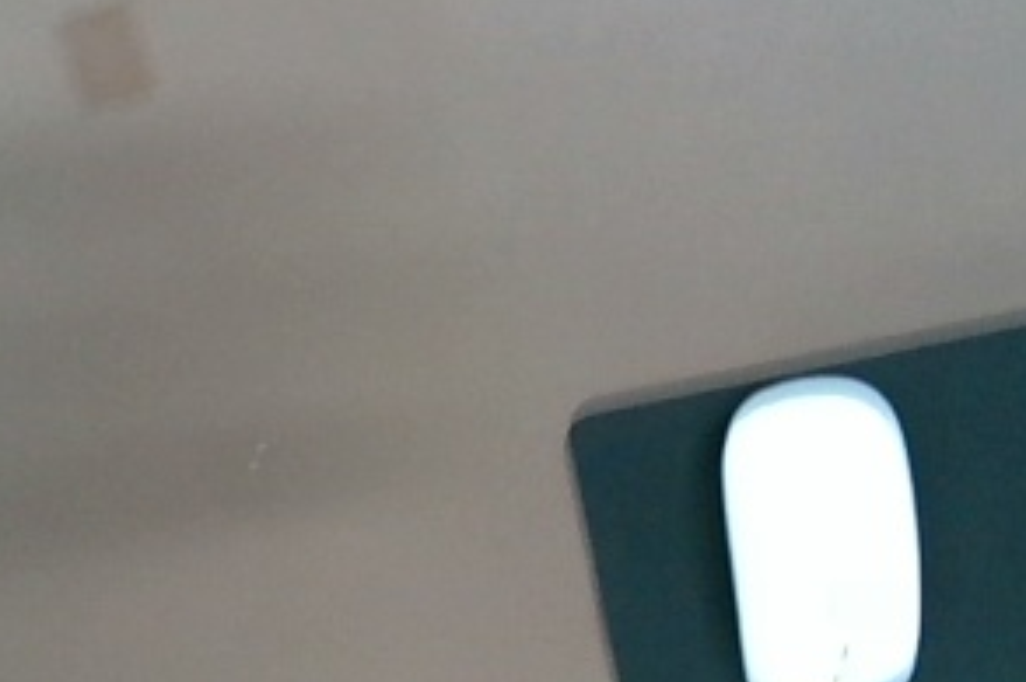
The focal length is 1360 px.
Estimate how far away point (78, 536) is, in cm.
45.8
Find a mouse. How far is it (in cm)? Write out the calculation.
Location: (817, 466)
Opposite edges: (729, 556), (917, 536)
Size in the image = sqrt((917 - 729)^2 + (556 - 536)^2) = 189 px
Physical size: about 6.2 cm
Depth = focal length * physical size / size in the image = 1360 * 6.2 / 189 = 44.6 cm
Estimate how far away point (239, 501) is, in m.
0.453
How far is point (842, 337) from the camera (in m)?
0.434
